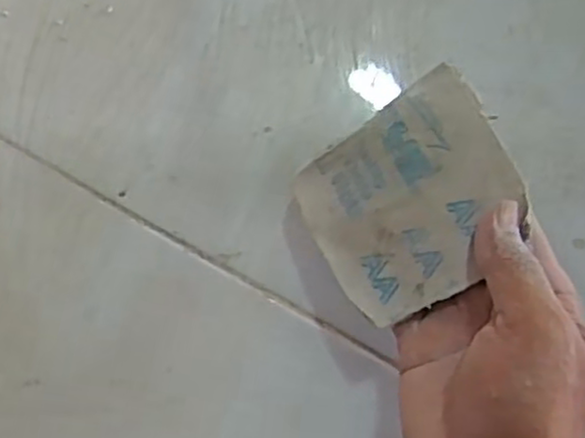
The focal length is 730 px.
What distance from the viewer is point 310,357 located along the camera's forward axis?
385 millimetres

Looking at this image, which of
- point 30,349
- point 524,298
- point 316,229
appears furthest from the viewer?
point 30,349

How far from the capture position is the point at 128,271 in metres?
0.40

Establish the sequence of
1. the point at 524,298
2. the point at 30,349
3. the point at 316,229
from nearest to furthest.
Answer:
the point at 524,298, the point at 316,229, the point at 30,349

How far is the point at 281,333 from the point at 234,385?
0.121 feet

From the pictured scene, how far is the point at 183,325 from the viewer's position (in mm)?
391

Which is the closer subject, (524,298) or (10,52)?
(524,298)

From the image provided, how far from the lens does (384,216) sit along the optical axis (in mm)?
335

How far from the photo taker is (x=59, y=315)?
1.295ft

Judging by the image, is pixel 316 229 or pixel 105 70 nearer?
pixel 316 229

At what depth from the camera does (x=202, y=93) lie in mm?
411

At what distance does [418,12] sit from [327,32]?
5.3 centimetres

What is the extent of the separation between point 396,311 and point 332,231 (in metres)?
0.05

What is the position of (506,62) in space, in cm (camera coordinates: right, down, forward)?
(12.0, -8.8, 41.0)

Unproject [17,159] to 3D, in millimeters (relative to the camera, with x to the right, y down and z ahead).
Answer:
(-155, -33, 408)

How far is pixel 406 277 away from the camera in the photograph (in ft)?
1.08

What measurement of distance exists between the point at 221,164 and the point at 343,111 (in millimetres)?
74

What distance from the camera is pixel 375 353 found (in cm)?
38.7

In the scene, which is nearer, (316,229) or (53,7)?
(316,229)

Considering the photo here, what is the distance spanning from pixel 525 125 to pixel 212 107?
0.572 ft

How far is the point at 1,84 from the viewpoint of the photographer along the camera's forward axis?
416mm

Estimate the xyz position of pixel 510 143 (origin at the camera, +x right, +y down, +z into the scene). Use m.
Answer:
(0.120, -0.042, 0.403)

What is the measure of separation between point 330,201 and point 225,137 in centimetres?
8.7
